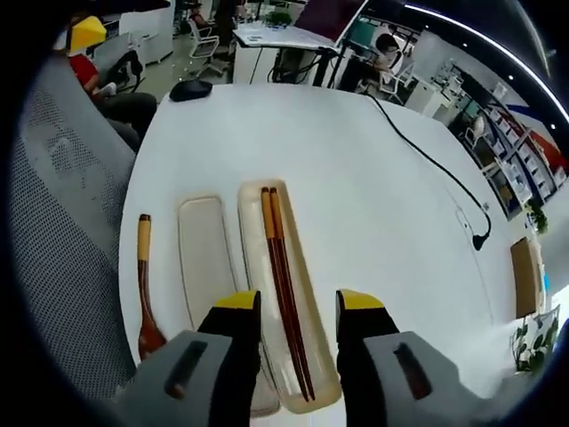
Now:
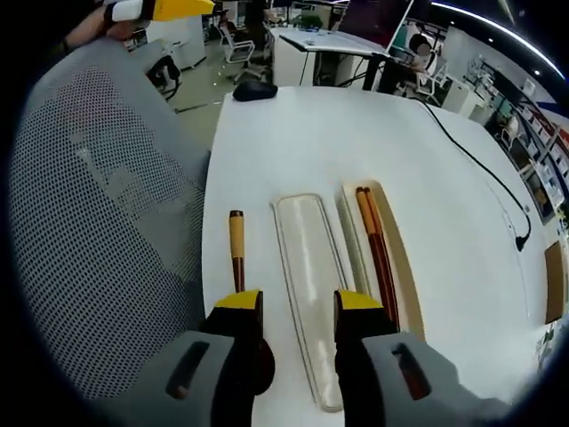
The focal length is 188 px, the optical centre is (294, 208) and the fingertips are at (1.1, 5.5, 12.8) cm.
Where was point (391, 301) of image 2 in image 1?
[289, 306]
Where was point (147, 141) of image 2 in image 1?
[76, 147]
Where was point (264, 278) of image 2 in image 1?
[165, 280]
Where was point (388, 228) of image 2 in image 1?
[291, 231]
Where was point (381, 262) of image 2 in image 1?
[279, 267]
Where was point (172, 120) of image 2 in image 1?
[101, 124]
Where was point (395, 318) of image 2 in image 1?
[295, 323]
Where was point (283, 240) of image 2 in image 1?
[182, 243]
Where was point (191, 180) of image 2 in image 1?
[117, 180]
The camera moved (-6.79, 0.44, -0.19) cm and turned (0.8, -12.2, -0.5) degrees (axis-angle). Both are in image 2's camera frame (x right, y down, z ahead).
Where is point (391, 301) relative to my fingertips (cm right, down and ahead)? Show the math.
Match in image 1: (289, 306)
Lens distortion: too large to triangulate
Estimated depth: about 15.1 cm
Right of the camera: about 9.6 cm
Down from the camera: about 9.2 cm
From the fingertips = (right, down, depth) - fingertips = (9.6, 9.2, 15.1) - (1.1, 5.5, 12.8) = (8.5, 3.7, 2.3) cm
Would closing now pinch that exact spot? no
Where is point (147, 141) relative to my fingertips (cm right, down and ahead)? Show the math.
Match in image 1: (76, 147)
Lens distortion: too large to triangulate
Estimated depth: about 14.6 cm
Right of the camera: about -15.7 cm
Down from the camera: about -7.1 cm
From the fingertips = (right, down, depth) - fingertips = (-15.7, -7.1, 14.6) - (1.1, 5.5, 12.8) = (-16.8, -12.6, 1.8) cm
Would closing now pinch that exact spot? no
